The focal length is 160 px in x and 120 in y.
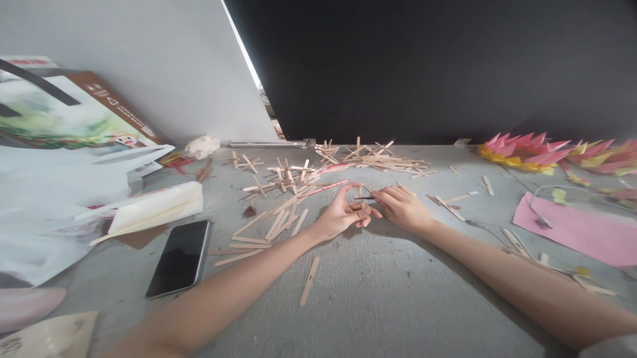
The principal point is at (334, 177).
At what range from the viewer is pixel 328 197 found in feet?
1.42

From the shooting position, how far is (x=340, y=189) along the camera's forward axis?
0.34 metres

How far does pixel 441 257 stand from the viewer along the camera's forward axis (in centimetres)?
30.9

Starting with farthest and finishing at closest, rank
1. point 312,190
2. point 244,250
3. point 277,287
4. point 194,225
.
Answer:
point 194,225 → point 312,190 → point 244,250 → point 277,287

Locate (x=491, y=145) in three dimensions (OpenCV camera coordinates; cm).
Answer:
(50.7, -13.6, 51.0)

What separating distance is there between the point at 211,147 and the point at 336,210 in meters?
0.60

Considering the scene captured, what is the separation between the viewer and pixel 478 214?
14.91 inches

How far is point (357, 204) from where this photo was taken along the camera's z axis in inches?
13.47

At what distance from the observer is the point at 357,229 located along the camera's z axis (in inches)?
14.00

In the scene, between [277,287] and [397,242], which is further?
[397,242]

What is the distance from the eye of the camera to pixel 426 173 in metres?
0.49

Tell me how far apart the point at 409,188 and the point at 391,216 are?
0.16 m

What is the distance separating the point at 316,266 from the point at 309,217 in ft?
0.43

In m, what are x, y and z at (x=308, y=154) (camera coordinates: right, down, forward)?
(-0.102, -0.115, 0.598)

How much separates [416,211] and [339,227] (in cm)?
15.2

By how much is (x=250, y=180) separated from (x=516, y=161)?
0.83 meters

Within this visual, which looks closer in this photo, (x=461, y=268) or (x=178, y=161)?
(x=461, y=268)

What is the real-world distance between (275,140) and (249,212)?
374mm

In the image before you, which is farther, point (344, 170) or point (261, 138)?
point (261, 138)

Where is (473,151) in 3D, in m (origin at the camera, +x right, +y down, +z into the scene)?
(0.500, -0.126, 0.569)

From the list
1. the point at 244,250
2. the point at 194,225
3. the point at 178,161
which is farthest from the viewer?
the point at 178,161

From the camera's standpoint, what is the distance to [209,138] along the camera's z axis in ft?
1.93

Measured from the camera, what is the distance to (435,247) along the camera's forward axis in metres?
0.32
